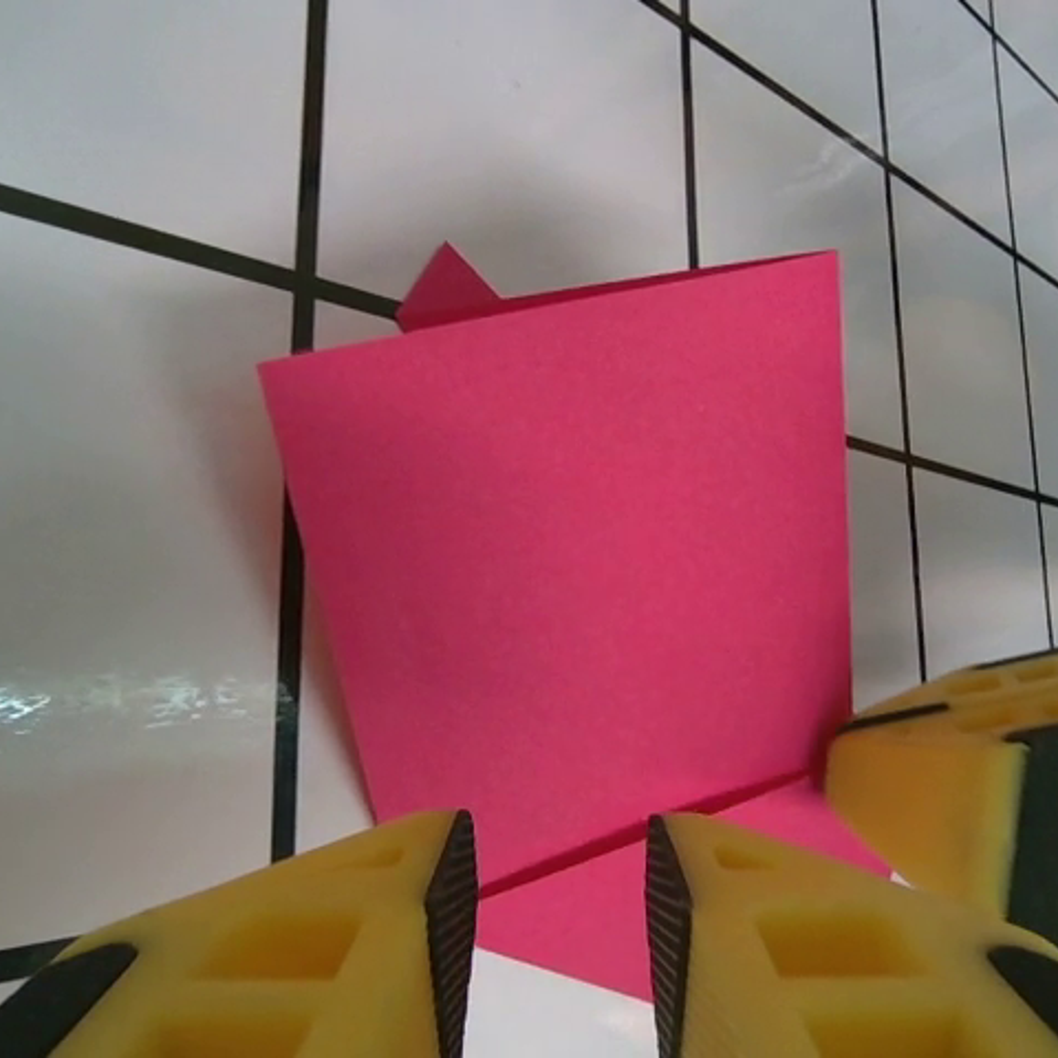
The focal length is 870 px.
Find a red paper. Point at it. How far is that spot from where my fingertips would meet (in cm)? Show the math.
Where the fingertips would meet: at (562, 851), depth ≈ 9.4 cm
Red paper: at (569, 501), depth ≈ 13.4 cm
Ahead = object depth - fingertip depth = 13.4 - 9.4 = 4.0 cm
Right of the fingertips ≈ 0.2 cm
Down from the fingertips ≈ -3.9 cm
Distance = √(ahead² + right² + down²) = √(4.0² + 0.2² + (-3.9)²) = 5.6 cm
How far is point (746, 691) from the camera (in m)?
0.16
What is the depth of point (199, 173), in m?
0.14
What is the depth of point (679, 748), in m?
0.16
